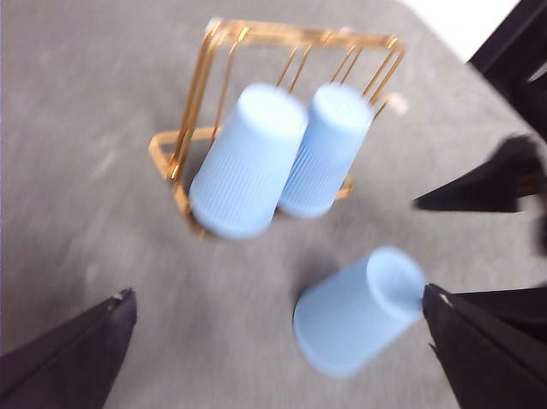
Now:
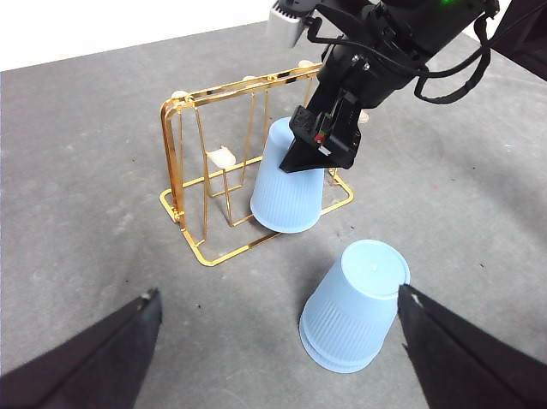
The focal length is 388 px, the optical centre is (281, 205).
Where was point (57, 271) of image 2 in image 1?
[15, 205]
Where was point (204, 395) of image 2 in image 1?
[187, 381]
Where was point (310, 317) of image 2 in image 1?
[317, 311]
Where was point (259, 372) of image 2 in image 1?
[248, 362]
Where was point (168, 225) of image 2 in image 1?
[157, 179]
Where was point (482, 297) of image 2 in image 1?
hidden
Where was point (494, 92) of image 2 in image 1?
[481, 118]
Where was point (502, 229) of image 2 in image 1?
[481, 251]
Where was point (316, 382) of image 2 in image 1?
[307, 380]
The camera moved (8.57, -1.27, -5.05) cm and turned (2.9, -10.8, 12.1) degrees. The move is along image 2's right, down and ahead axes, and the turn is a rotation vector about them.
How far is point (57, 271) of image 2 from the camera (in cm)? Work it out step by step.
Same point in image 1: (15, 205)
Lens distortion: small
Corrected for the turn = (15, 205) rotated by (-2.9, 10.8, -12.1) degrees = (117, 267)
Disparity in x = 117 - 57 = 60 px
Pixels from centre = 117 - 281 = -164 px
Depth = (focal length * move right - pixels from centre * move ahead) / disparity = (388 * 8.57 - (-164) * (-5.05)) / 60 = (3325.16 - 828.2) / 60 = 2496.96 / 60 = 41.6 cm
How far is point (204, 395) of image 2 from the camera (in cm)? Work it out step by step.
Same point in image 1: (187, 381)
Lens distortion: small
Corrected for the turn = (187, 381) rotated by (-2.9, 10.8, -12.1) degrees = (301, 410)
Disparity in x = 301 - 204 = 97 px
Pixels from centre = 301 - 281 = 20 px
Depth = (focal length * move right - pixels from centre * move ahead) / disparity = (388 * 8.57 - 20 * (-5.05)) / 97 = (3325.16 - (-101)) / 97 = 3426.16 / 97 = 35.3 cm
